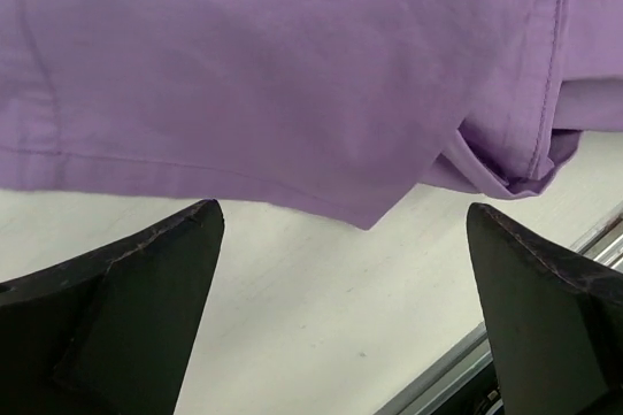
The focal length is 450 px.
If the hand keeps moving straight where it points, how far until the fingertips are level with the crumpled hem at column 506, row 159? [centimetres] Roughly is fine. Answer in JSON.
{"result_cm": 3}
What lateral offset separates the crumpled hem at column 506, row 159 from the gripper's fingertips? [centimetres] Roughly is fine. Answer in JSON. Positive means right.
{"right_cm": 6}
